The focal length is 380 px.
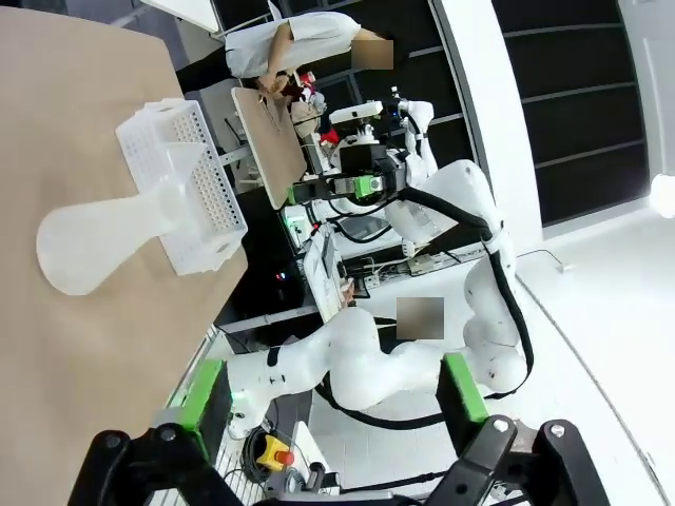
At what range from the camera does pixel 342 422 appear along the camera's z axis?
128.93 inches

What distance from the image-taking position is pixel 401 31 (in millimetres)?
3741

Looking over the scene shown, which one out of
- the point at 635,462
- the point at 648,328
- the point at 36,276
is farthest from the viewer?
the point at 648,328

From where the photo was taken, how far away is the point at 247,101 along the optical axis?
1683mm

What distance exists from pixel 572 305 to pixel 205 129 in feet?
12.88

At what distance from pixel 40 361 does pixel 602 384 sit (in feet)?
11.27

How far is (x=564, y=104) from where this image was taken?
3.90m

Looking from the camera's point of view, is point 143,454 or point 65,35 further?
point 65,35

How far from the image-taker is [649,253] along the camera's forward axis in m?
3.51

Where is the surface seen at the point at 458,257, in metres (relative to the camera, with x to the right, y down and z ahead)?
(1.542, -0.028, 4.660)

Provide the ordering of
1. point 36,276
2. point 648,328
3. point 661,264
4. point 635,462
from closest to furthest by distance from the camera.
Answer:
point 36,276, point 635,462, point 648,328, point 661,264

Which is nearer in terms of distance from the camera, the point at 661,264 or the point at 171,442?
the point at 171,442

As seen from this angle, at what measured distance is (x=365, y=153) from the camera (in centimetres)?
51.7

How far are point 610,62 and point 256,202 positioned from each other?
15.587 feet

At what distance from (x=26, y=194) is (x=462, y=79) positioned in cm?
439.9

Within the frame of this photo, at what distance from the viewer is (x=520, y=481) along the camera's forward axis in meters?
0.09

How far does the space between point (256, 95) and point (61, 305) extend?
1.80 m

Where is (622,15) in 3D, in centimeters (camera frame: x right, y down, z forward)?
(376.6, -321.7, 318.6)

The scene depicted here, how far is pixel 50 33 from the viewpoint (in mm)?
359

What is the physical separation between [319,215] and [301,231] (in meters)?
0.12

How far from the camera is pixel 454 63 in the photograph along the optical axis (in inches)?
150.40

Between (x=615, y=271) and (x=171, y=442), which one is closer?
(x=171, y=442)

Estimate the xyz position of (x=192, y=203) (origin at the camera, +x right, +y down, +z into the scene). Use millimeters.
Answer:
(-284, -111, 713)
